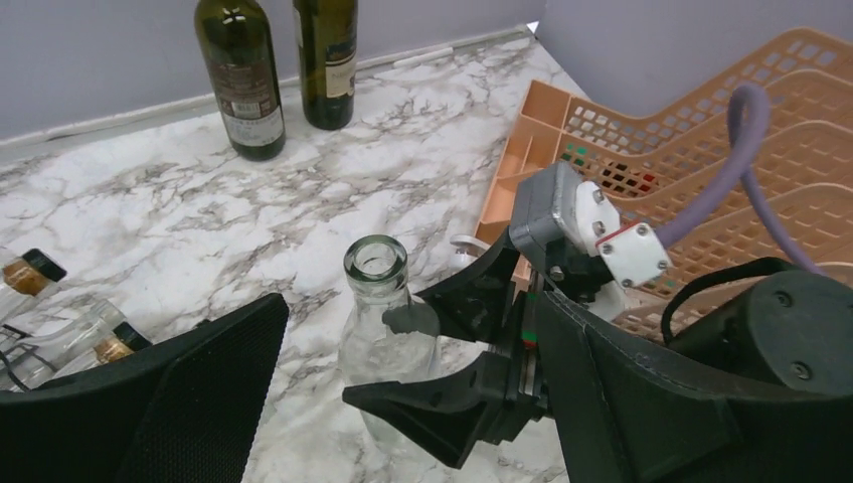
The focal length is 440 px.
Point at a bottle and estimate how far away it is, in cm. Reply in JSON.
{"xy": [232, 24], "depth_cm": 42.8}
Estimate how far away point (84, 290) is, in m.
0.470
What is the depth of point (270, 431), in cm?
43.8
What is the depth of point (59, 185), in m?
0.522
